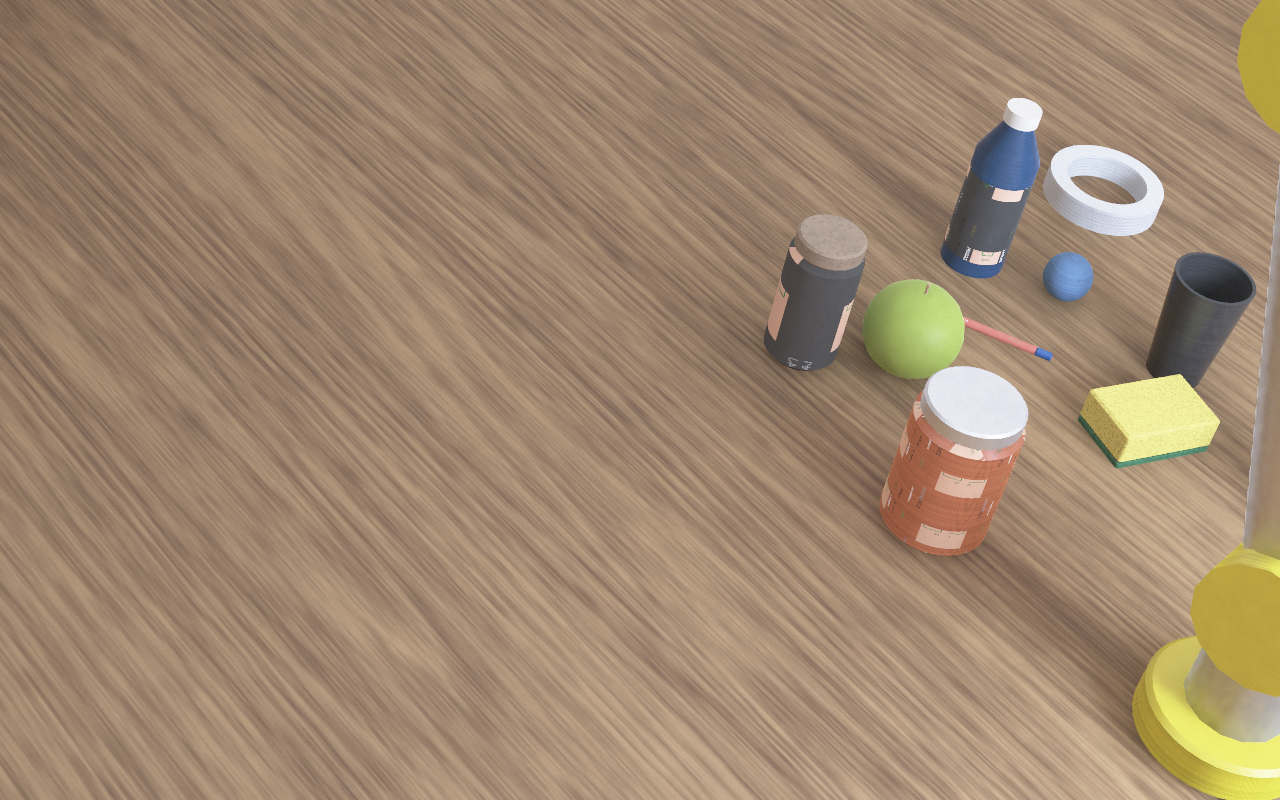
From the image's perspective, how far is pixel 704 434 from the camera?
159.5 centimetres

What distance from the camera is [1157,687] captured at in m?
1.431

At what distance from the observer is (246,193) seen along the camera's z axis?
1716mm

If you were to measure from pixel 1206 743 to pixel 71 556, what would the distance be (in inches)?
30.49

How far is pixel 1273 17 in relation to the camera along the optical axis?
1150 mm

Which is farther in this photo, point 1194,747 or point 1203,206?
point 1203,206

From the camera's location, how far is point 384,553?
4.739 ft

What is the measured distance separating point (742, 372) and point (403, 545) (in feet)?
1.129

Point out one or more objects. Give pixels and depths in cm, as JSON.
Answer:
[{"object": "bottle", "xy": [994, 193], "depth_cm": 174.9}]

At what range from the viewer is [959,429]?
57.48 inches

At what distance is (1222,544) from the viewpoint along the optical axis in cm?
160.6

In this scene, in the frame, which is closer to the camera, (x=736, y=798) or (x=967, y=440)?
(x=736, y=798)

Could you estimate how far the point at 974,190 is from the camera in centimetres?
176.0

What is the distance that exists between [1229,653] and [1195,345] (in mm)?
415

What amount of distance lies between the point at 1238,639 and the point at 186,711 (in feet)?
2.220

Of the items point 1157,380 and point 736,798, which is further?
point 1157,380

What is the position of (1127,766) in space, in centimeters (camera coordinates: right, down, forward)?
(33.3, 25.1, 141.9)

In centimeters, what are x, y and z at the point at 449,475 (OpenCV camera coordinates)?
(-13.9, 5.5, 151.3)
